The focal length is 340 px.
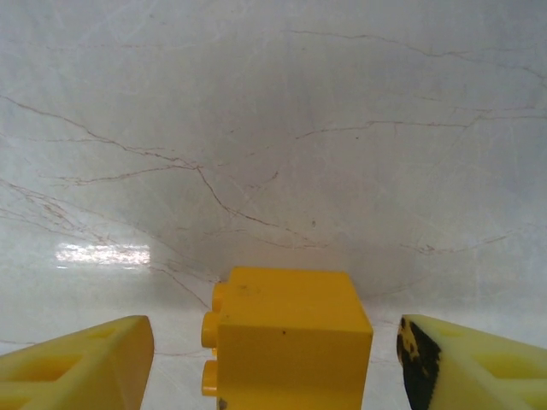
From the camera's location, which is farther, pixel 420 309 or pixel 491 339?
pixel 420 309

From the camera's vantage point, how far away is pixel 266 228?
0.353 feet

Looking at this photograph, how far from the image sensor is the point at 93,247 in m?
0.110

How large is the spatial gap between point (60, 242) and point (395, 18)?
122 mm

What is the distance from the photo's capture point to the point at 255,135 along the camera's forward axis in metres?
0.100

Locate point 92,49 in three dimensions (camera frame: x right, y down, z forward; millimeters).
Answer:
(-50, -44, 94)

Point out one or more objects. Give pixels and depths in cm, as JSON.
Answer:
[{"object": "yellow brick", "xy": [291, 329], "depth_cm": 8.1}]

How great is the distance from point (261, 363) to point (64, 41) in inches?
4.02

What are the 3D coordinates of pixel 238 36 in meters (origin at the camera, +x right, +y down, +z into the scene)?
(-0.009, -0.047, 0.092)

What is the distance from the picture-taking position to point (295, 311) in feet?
0.285

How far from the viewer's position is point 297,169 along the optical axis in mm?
102

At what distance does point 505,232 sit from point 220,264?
3.67 inches

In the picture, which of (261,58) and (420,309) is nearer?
(261,58)

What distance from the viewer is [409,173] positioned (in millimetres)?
102

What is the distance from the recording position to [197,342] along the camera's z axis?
120 mm

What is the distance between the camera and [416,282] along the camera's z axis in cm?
11.2

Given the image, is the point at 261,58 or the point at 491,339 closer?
the point at 491,339

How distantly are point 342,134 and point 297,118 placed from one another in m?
0.014
